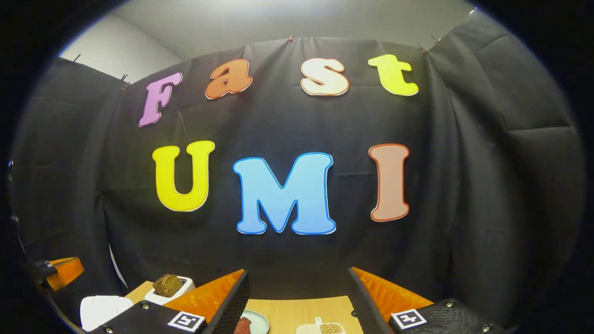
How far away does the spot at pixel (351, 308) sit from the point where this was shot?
491 mm
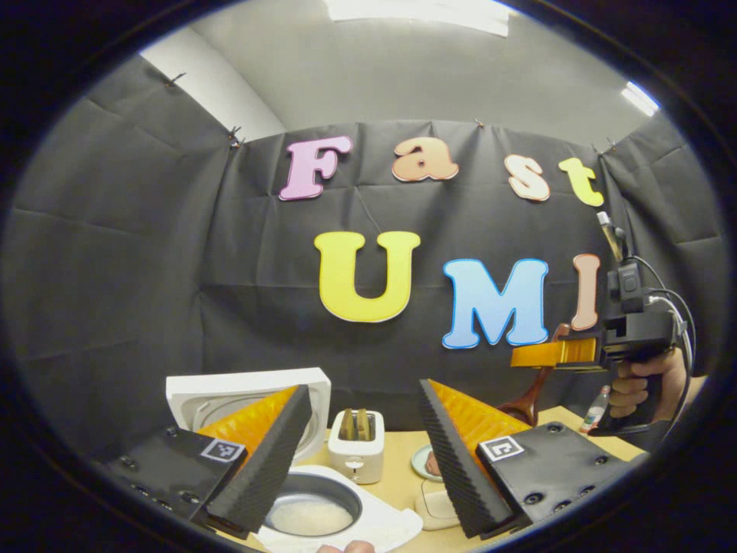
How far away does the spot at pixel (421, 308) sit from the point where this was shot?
775 mm
